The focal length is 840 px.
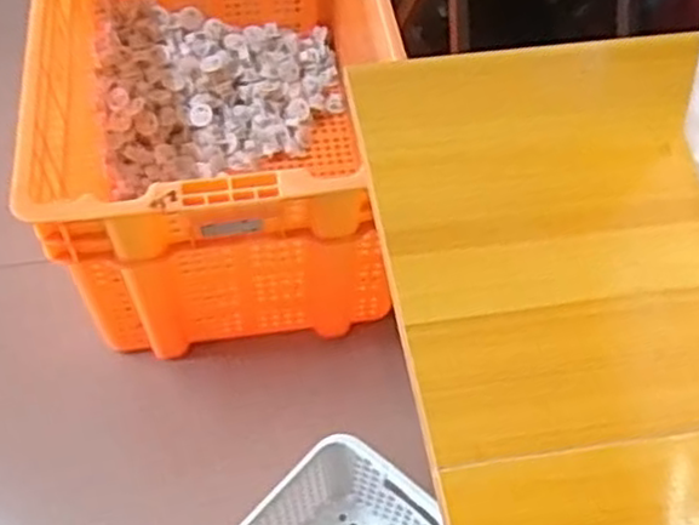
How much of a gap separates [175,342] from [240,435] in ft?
0.443

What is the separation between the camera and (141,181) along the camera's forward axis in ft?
3.720

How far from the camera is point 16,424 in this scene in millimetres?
959

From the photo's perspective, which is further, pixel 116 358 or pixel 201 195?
pixel 116 358

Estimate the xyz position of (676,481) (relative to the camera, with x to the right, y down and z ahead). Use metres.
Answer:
(0.157, 0.105, 0.402)

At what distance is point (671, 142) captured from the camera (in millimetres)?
543

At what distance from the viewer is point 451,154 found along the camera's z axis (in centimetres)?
53.0

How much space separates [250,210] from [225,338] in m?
0.294

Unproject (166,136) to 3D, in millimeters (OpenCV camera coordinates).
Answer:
(-254, -175, 1158)

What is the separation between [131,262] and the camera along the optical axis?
83.6 cm

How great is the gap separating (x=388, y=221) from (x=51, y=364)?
650 mm

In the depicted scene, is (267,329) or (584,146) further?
(267,329)

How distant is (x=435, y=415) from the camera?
1.396ft

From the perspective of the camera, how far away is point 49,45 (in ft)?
3.004

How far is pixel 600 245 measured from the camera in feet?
1.625

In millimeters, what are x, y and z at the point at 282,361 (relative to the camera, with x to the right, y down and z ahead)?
(-81, 121, 1018)

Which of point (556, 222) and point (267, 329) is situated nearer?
point (556, 222)

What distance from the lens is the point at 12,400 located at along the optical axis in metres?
0.977

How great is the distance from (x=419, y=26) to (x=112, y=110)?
19.97 inches

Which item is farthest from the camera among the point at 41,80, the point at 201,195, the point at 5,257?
the point at 5,257

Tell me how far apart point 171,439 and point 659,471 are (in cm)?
67.5

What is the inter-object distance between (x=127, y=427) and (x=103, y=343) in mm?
110

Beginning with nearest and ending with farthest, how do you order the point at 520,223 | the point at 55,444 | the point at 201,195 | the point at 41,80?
the point at 520,223 → the point at 201,195 → the point at 41,80 → the point at 55,444
